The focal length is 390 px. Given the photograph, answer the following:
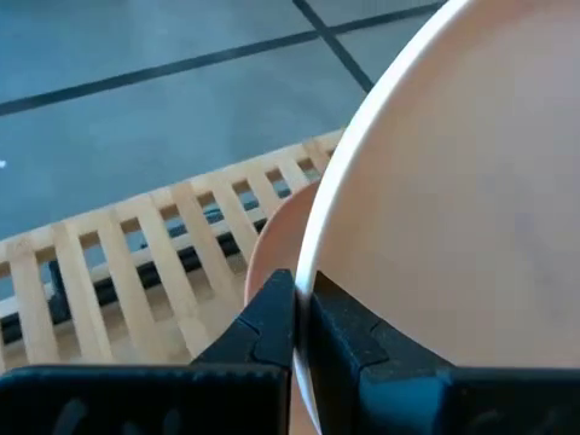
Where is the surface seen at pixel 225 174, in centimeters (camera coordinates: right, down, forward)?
(-4.8, -3.1, 28.4)

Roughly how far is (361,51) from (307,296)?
7.070 ft

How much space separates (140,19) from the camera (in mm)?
1913

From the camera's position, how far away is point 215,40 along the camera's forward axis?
6.276ft

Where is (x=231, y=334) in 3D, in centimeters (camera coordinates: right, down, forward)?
(-1.0, 2.0, 6.8)

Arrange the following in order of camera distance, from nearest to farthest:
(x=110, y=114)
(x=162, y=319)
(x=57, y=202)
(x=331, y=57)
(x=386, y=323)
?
(x=386, y=323) → (x=162, y=319) → (x=57, y=202) → (x=110, y=114) → (x=331, y=57)

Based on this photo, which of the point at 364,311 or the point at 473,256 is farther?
the point at 473,256

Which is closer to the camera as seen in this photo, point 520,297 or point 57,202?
point 520,297

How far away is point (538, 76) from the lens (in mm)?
108

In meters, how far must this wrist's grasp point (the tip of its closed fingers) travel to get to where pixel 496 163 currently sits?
0.07

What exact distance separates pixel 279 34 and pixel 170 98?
710mm

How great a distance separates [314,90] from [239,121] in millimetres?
411

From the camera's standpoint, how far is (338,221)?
0.10 m

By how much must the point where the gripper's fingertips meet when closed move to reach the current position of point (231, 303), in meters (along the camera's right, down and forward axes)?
(-0.039, 0.033, 0.127)

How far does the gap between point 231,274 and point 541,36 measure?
19.4 cm

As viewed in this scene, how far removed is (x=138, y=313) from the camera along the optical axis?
0.22 m

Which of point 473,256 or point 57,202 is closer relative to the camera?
point 473,256

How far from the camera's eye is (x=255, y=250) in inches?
8.43

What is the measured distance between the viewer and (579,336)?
5.37 inches

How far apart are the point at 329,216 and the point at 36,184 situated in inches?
62.67

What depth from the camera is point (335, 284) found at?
9.5cm

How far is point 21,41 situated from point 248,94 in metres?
1.08

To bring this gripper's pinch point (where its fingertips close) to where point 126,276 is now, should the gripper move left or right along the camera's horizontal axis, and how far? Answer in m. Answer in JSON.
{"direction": "left", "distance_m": 0.104}

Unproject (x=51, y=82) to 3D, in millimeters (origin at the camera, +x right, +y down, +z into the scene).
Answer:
(-1034, -584, 1624)

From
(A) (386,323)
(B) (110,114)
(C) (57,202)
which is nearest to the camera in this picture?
(A) (386,323)

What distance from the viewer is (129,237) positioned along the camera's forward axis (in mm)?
255

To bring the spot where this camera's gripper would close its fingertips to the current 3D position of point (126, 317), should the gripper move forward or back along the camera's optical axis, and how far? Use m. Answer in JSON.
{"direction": "forward", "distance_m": 0.112}
